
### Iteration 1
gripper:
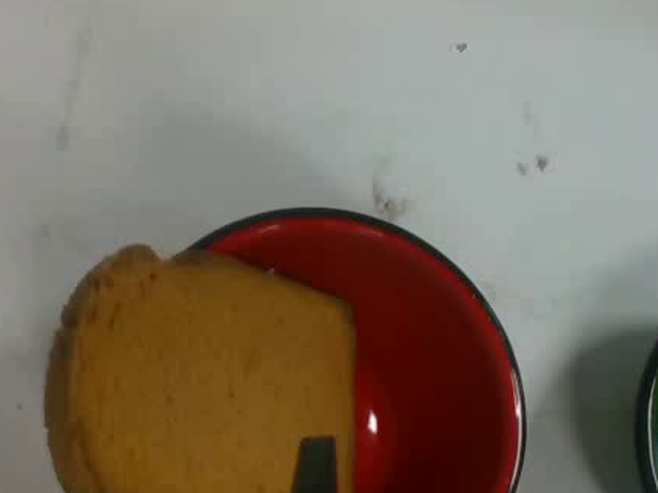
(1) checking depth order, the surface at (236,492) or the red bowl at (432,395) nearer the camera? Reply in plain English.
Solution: That would be the surface at (236,492).
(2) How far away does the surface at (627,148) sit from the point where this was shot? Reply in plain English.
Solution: Roughly 45.6 cm.
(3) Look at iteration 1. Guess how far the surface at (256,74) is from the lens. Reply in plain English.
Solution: Close to 42.8 cm.

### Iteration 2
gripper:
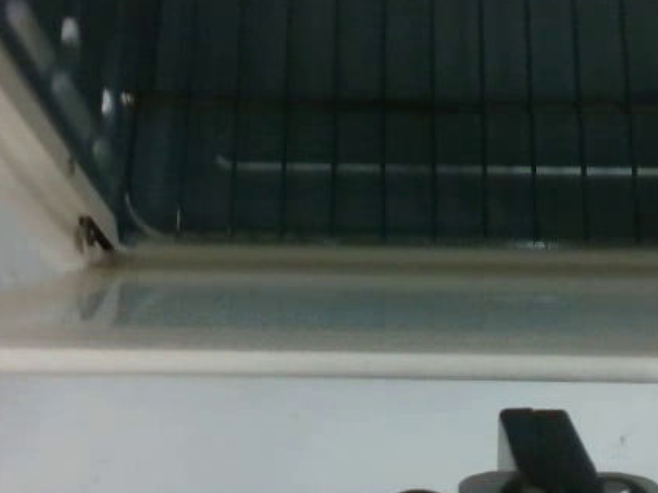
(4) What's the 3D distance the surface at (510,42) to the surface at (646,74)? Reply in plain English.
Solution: 7.1 cm or so.
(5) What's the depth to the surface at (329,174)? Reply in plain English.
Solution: Its depth is about 46.5 cm.
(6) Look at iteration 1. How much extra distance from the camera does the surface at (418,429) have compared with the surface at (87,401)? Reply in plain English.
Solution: Estimated 9.4 cm.
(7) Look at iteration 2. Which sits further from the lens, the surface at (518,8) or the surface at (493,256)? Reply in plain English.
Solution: The surface at (518,8) is the farther one.
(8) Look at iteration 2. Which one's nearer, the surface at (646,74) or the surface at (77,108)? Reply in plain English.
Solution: The surface at (77,108) is closer to the camera.
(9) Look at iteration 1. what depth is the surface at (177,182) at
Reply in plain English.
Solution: Looks like 40.4 cm.
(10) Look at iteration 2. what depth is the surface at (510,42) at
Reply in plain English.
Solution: Close to 48.6 cm.
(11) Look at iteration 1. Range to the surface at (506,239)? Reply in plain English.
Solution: Maybe 42.6 cm.
